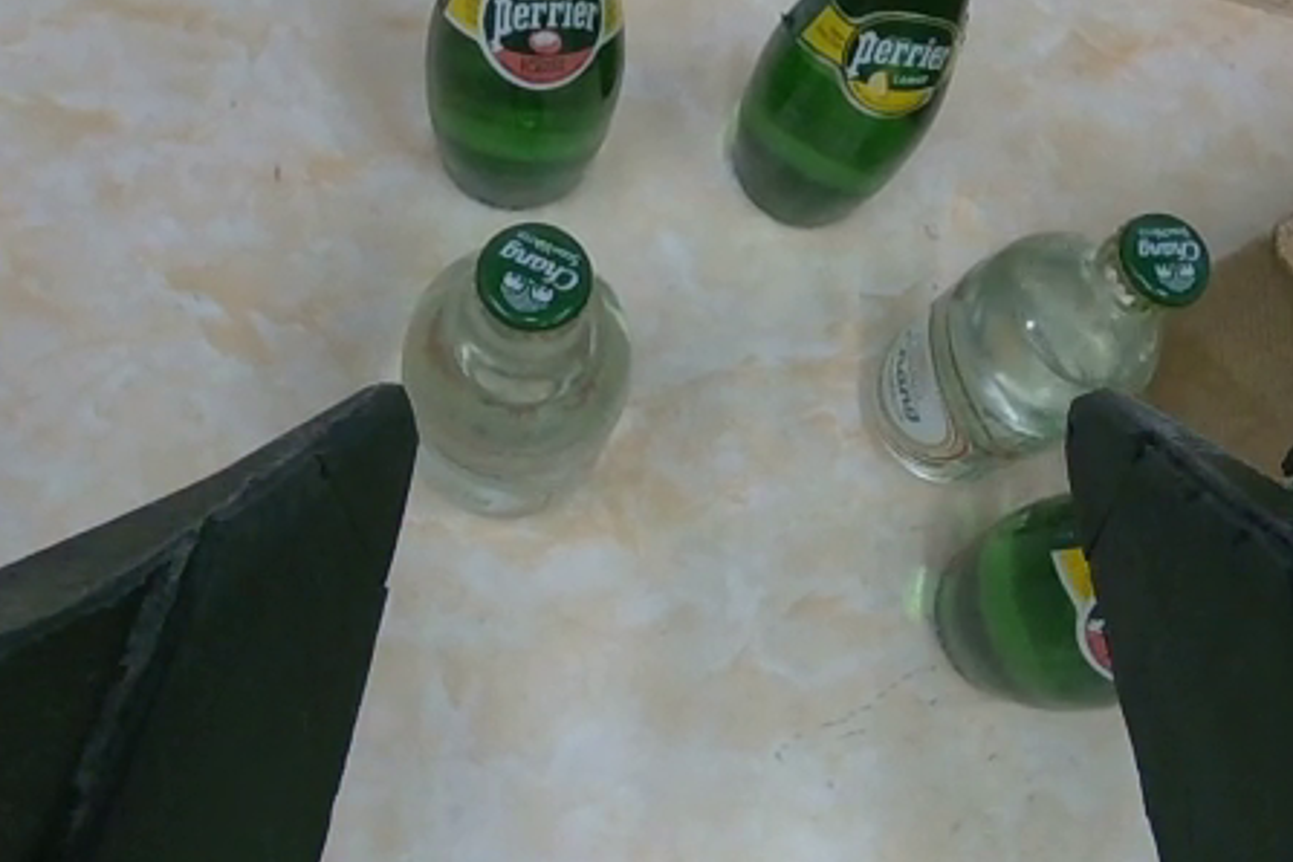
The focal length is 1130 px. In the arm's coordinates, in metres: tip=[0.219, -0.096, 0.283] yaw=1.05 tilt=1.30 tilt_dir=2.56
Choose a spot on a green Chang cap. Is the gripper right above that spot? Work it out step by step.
Green Chang cap: pixel (530, 270)
Spot straight below the gripper: (570, 639)
Gap right in the picture ~ -0.028 m
Gap up in the picture ~ 0.062 m
Picture right, in the arm's axes = (cos(yaw), sin(yaw)) = (cos(1.05), sin(1.05)) = (0.498, 0.867)
Picture up, in the arm's axes = (-sin(yaw), cos(yaw)) = (-0.867, 0.498)
Move = gap right * picture right + gap up * picture up = -0.028 * (0.498, 0.867) + 0.062 * (-0.867, 0.498) = (-0.068, 0.007) m
Goal = tip + move = (0.219, -0.096) + (-0.068, 0.007) = (0.151, -0.089) m
Distance to move = sqrt((-0.068)**2 + 0.007**2) = 0.068 m
Lined up (within 0.02 m)? 0.068 >= 0.02, so no
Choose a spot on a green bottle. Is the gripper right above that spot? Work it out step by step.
Green bottle: pixel (1019, 620)
Spot straight below the gripper: (570, 639)
Gap right in the picture ~ 0.128 m
Gap up in the picture ~ 0.001 m
Picture right, in the arm's axes = (cos(yaw), sin(yaw)) = (cos(1.05), sin(1.05)) = (0.498, 0.867)
Picture up, in the arm's axes = (-sin(yaw), cos(yaw)) = (-0.867, 0.498)
Move = gap right * picture right + gap up * picture up = 0.128 * (0.498, 0.867) + 0.001 * (-0.867, 0.498) = (0.063, 0.111) m
Goal = tip + move = (0.219, -0.096) + (0.063, 0.111) = (0.282, 0.015) m
Distance to move = sqrt(0.063**2 + 0.111**2) = 0.128 m
Lined up (within 0.02 m)? 0.128 >= 0.02, so no
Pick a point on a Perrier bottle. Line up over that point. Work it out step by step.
Perrier bottle: pixel (525, 53)
Spot straight below the gripper: (570, 639)
Gap right in the picture ~ -0.034 m
Gap up in the picture ~ 0.158 m
Picture right, in the arm's axes = (cos(yaw), sin(yaw)) = (cos(1.05), sin(1.05)) = (0.498, 0.867)
Picture up, in the arm's axes = (-sin(yaw), cos(yaw)) = (-0.867, 0.498)
Move = gap right * picture right + gap up * picture up = -0.034 * (0.498, 0.867) + 0.158 * (-0.867, 0.498) = (-0.154, 0.049) m
Goal = tip + move = (0.219, -0.096) + (-0.154, 0.049) = (0.065, -0.047) m
Distance to move = sqrt((-0.154)**2 + 0.049**2) = 0.162 m
Lined up before moving (within 0.02 m)? 0.162 >= 0.02, so no
